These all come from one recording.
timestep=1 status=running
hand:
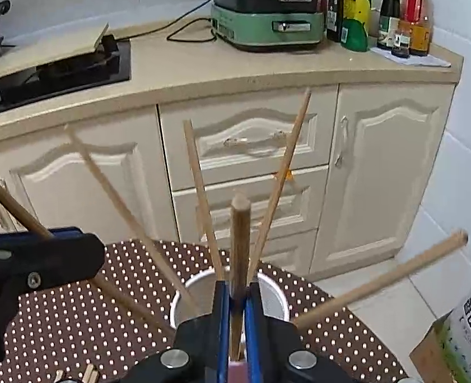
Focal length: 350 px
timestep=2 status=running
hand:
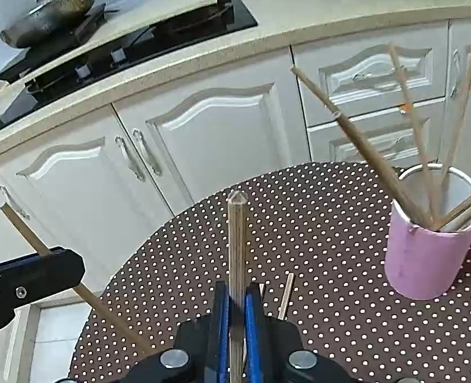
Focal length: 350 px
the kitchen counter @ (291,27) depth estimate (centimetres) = 63.6
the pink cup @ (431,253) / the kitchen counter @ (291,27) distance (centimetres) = 55.3
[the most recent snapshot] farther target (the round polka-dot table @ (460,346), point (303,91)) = point (303,91)
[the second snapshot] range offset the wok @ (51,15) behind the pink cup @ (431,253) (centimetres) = 47.4
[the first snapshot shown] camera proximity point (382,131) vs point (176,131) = point (176,131)
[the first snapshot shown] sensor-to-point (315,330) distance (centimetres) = 31.2
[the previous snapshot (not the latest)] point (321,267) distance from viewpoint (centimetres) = 112.7
